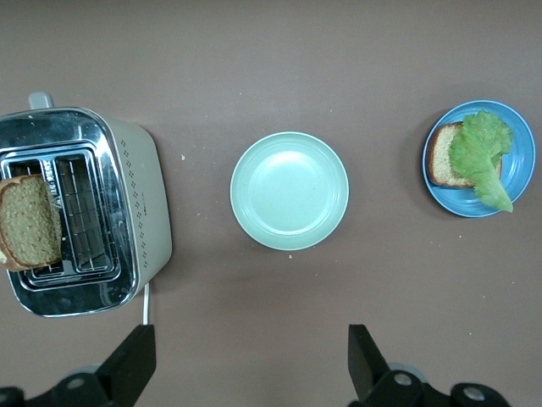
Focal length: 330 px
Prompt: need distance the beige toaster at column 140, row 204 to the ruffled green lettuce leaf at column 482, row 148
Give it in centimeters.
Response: 52.3 cm

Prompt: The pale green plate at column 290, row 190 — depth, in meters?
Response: 0.566 m

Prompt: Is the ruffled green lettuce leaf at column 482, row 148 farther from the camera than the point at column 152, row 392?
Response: no

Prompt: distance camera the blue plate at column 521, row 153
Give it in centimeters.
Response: 56.3 cm

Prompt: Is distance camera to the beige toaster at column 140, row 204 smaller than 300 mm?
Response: no

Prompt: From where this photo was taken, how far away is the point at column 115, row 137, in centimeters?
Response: 39.1 cm

